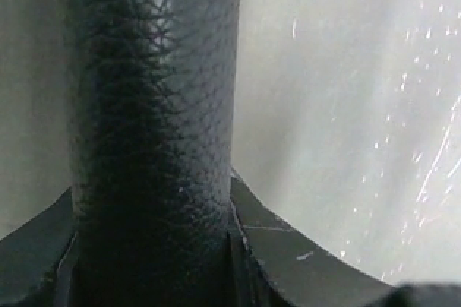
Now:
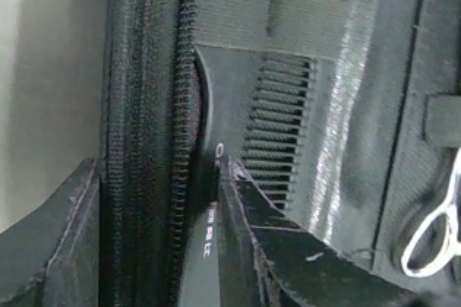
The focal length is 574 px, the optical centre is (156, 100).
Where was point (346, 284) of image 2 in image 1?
on the gripper
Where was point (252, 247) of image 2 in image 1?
on the gripper
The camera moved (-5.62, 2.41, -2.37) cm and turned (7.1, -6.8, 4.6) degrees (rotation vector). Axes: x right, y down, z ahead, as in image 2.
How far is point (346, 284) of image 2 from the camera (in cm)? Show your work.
Match in image 1: it moves with the camera, so can't triangulate
Depth ≈ 7.3 cm
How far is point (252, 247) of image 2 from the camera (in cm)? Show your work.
Match in image 1: it moves with the camera, so can't triangulate
Depth ≈ 8.9 cm
